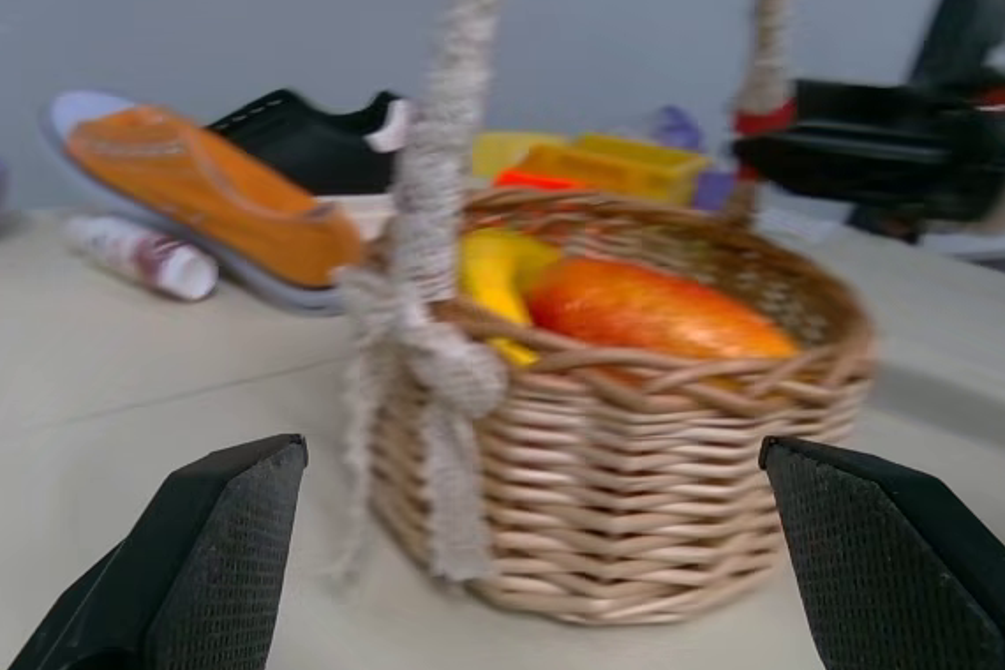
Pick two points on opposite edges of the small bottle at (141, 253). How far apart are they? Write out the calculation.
True size ≈ 3.8 cm
Edges: (130, 282), (151, 230)
Apparent size = √((151 - 130)² + (282 - 230)²) = 56 px
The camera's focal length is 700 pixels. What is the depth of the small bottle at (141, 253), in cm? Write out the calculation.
Distance from the camera = focal length · true size / apparent size = 700 · 3.8 / 56 = 47.5 cm
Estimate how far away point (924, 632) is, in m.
0.067
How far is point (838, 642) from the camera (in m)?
0.084
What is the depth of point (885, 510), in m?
0.074
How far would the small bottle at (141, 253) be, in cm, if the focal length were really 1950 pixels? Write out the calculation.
Distance from the camera = focal length · true size / apparent size = 1950 · 3.8 / 56 = 132.3 cm
